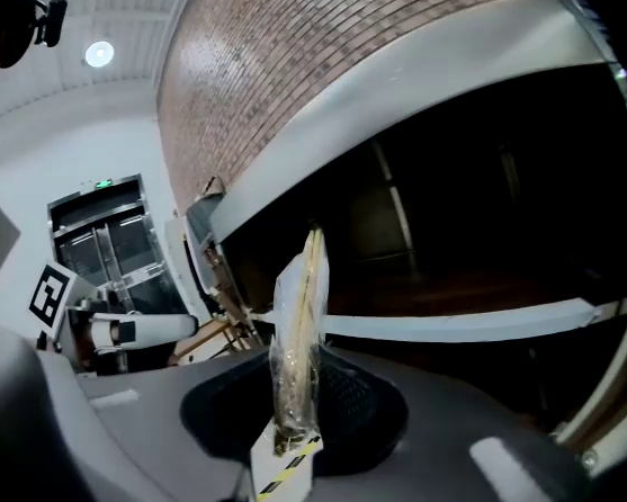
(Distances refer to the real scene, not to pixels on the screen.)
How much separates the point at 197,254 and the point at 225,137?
3.153ft

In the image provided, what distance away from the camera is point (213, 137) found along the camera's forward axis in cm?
121.7

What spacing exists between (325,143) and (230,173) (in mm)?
1349

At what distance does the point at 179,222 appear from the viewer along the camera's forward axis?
1.98 metres

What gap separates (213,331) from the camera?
73.7cm

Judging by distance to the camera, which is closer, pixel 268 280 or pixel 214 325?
pixel 268 280

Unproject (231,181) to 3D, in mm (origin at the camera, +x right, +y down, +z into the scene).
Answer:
(-656, -573, 1247)

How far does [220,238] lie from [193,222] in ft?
2.02

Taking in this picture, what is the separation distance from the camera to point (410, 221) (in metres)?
0.52

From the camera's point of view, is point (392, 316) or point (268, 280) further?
point (268, 280)

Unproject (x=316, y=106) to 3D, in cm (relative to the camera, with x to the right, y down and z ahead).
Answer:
(0.6, -16.2, 16.1)

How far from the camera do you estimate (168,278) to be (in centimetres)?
250.7

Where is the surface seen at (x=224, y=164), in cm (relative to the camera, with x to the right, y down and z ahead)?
(-72.1, -72.7, 123.0)

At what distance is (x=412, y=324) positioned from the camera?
0.689ft

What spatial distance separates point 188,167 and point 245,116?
146.5cm

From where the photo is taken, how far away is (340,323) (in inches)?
11.59

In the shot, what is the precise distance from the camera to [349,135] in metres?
0.15

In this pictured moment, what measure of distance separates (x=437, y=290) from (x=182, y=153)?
2.89 meters

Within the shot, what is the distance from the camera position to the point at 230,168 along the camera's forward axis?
47.21 inches

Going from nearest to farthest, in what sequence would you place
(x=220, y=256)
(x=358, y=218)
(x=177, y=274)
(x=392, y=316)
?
(x=392, y=316) < (x=220, y=256) < (x=358, y=218) < (x=177, y=274)

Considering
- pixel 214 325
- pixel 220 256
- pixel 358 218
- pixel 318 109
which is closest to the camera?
pixel 318 109

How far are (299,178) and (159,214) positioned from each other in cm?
371.5
